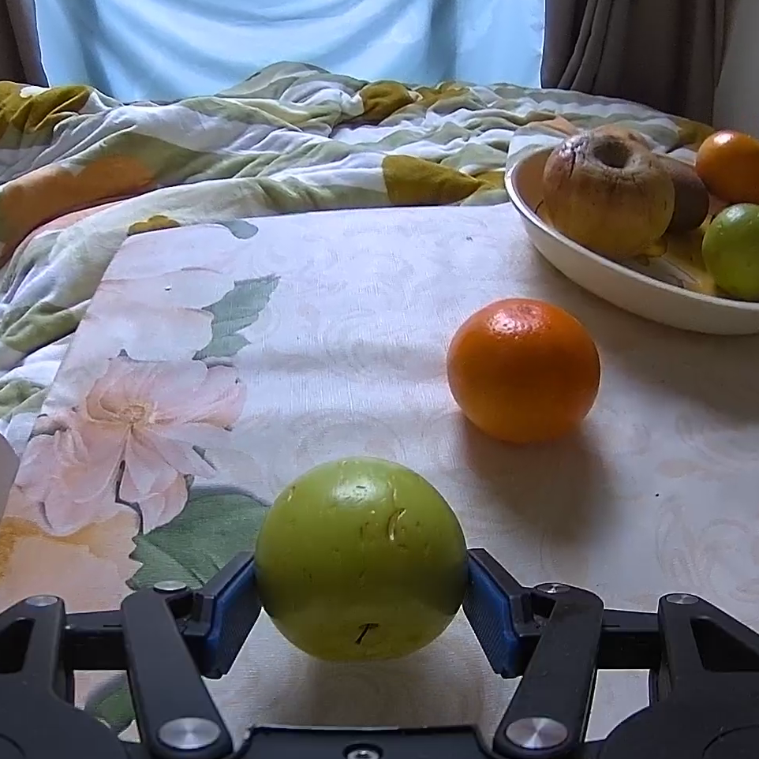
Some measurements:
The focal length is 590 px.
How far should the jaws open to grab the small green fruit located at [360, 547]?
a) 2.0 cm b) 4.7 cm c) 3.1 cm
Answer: b
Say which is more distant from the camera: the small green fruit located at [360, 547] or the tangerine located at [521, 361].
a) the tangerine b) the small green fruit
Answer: a
